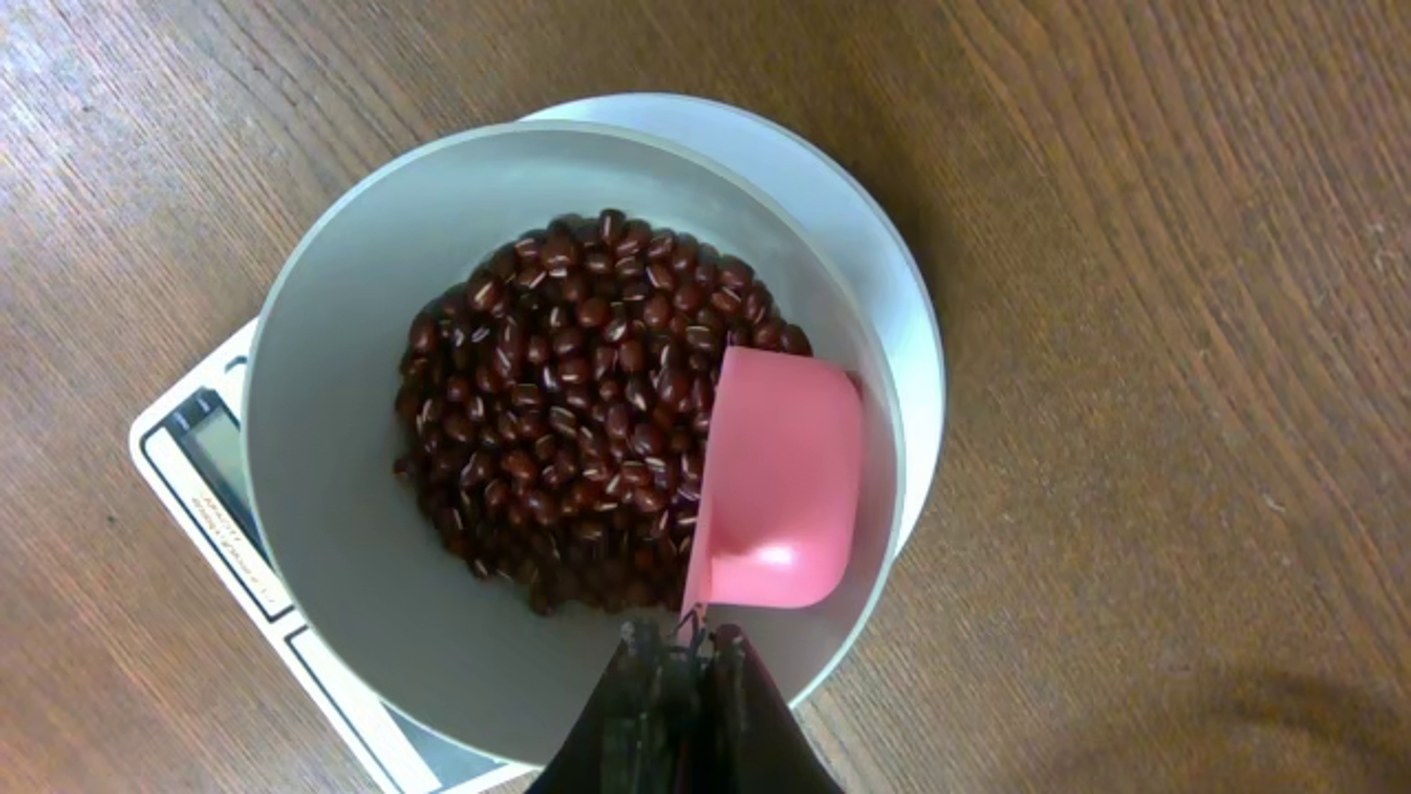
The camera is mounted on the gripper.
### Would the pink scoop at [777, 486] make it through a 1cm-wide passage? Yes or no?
No.

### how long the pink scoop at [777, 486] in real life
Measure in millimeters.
44mm.

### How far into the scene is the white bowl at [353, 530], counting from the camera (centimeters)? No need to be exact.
15cm.

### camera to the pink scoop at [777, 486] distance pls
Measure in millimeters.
119mm.

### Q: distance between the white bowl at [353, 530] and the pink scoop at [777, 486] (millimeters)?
91mm.

